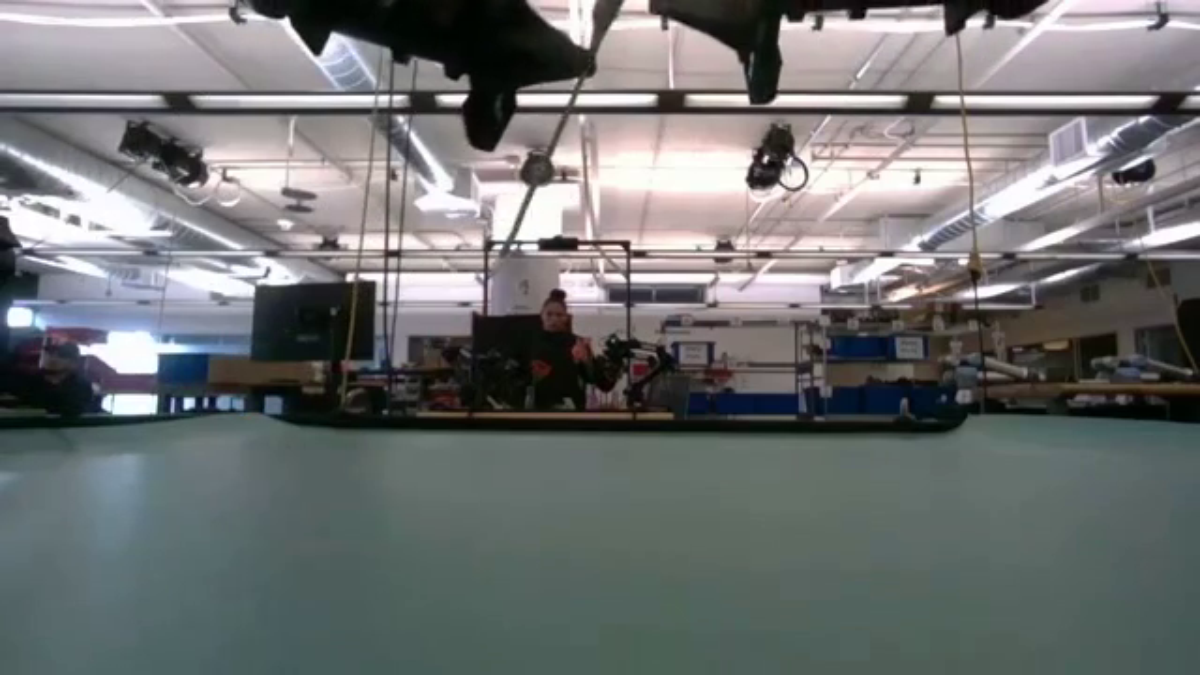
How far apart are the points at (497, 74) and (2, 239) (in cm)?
34.8
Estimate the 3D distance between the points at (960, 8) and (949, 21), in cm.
1.5
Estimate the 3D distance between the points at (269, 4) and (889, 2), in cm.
44.4
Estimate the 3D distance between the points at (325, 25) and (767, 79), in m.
0.330
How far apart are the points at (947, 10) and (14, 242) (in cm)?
65.3
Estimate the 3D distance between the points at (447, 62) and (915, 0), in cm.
32.5
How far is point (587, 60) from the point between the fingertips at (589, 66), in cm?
0.5
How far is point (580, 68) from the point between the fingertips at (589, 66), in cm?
0.9
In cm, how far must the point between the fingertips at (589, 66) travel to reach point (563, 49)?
2.2
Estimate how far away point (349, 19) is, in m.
0.436
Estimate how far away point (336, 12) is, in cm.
43.4
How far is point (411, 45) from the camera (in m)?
0.438
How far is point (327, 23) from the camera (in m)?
0.447
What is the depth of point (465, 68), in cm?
45.6
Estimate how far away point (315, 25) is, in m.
0.446
